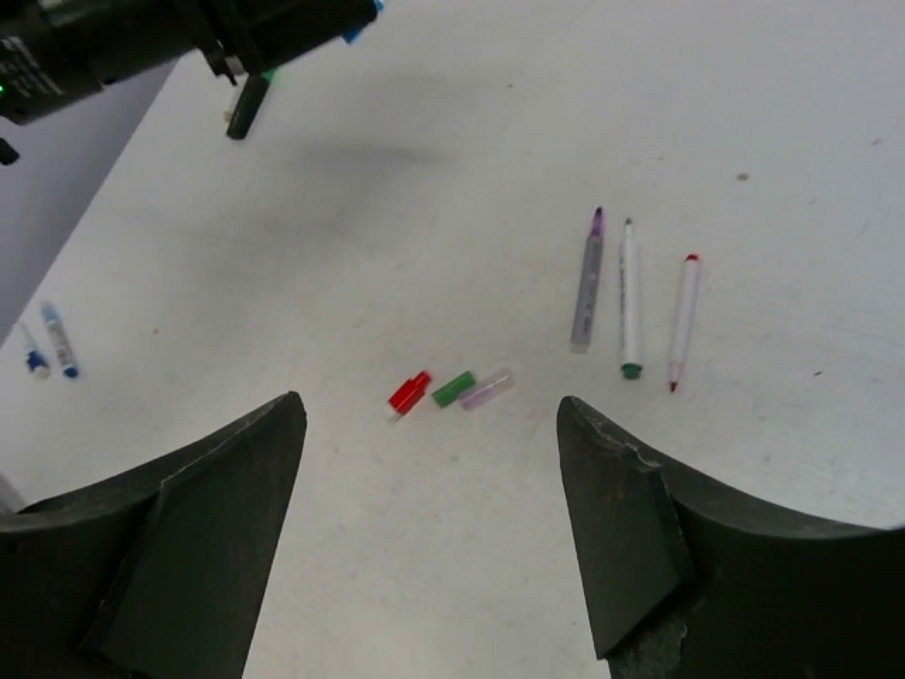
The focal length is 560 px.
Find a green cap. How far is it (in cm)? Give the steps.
Location: (454, 388)
Endpoints: (436, 401), (474, 376)
Span in pixels = sqrt((474 - 436)^2 + (401 - 376)^2) = 45 px
Physical span: about 3.1 cm
Distance = focal length * physical span / span in pixels = 560 * 3.1 / 45 = 38.6 cm
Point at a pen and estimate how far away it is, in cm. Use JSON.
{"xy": [583, 324], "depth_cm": 35.9}
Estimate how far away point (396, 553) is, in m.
0.367
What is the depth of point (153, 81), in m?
0.740
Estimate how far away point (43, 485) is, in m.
0.544
